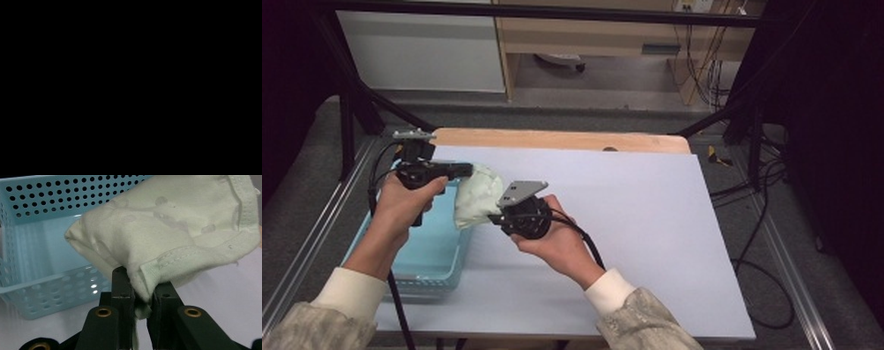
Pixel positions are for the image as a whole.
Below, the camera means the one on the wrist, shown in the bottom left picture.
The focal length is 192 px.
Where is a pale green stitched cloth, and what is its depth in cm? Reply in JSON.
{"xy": [172, 230], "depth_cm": 9.9}
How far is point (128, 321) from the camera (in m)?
0.079
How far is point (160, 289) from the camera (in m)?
0.085
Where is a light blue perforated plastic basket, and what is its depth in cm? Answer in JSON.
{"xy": [43, 221], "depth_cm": 35.5}
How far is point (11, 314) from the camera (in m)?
0.243
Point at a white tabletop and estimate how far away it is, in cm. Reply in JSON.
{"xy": [243, 309], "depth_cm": 27.0}
